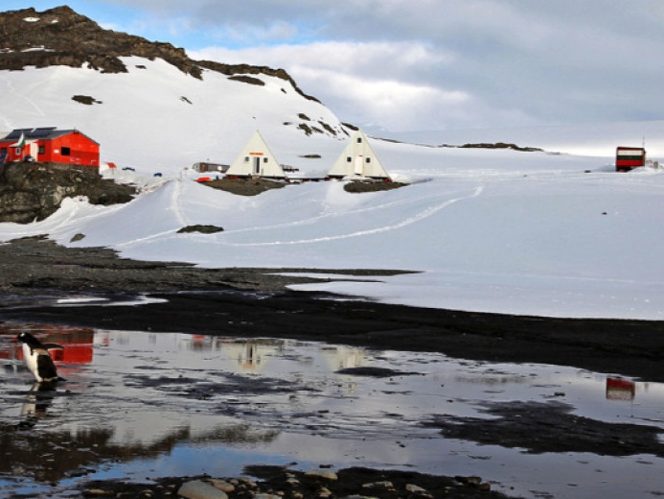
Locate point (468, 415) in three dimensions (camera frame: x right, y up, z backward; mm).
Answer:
(1948, -2380, -12362)

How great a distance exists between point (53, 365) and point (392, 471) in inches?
255

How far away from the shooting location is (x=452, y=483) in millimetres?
8939

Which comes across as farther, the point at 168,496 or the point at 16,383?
the point at 16,383

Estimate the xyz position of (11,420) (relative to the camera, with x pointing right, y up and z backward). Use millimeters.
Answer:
(-3968, -2116, -10877)

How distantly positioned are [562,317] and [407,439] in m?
16.4

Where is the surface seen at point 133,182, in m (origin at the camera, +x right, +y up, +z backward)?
(-17.81, 5.98, -78.66)

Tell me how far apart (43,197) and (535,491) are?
66.3 m

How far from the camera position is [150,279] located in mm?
35586

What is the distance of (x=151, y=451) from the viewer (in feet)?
32.0

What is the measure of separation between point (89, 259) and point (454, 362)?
110ft

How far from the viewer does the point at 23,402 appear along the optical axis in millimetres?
12003

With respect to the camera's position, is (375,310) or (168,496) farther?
(375,310)

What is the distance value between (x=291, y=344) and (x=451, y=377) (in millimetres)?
4875

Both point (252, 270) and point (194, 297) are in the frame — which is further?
point (252, 270)

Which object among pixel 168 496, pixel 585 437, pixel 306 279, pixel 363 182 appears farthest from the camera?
pixel 363 182

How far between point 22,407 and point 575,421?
7600 millimetres

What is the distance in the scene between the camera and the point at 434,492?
8564 mm

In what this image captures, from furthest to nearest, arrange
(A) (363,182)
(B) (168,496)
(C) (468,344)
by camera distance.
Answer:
1. (A) (363,182)
2. (C) (468,344)
3. (B) (168,496)

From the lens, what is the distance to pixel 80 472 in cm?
879

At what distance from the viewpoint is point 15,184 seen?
232 ft

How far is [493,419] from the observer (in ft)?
39.9

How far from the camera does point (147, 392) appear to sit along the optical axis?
13.2m
